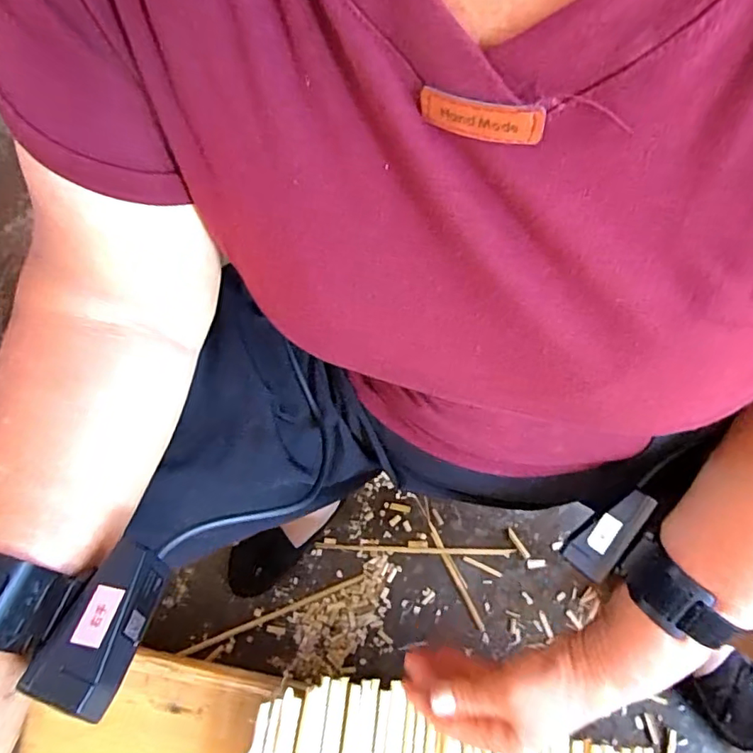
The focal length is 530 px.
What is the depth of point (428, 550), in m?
0.711
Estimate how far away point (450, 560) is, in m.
0.714
